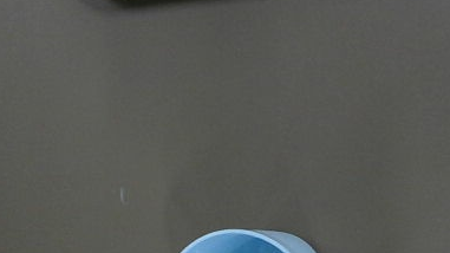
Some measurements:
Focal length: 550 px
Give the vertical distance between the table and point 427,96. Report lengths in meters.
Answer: 0.000 m.
